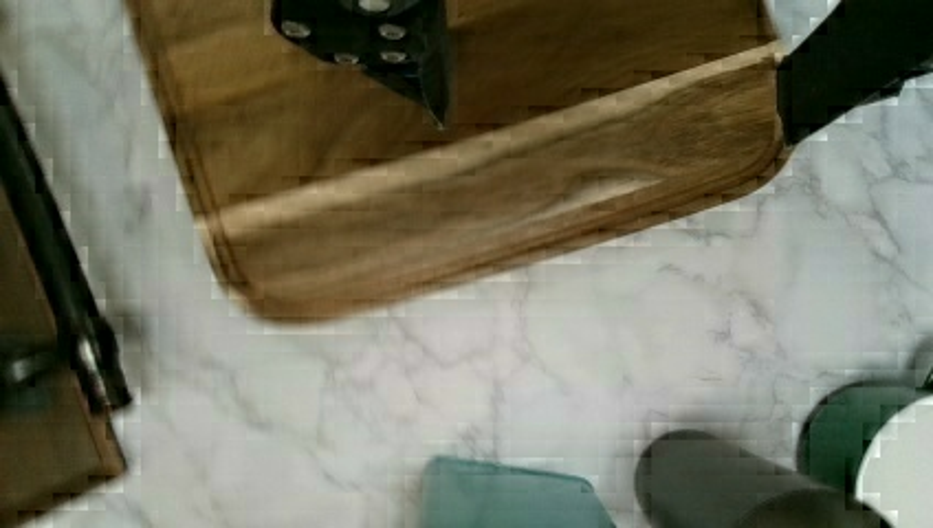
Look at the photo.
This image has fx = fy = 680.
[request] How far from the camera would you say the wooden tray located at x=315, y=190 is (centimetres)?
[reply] 43.5 centimeters
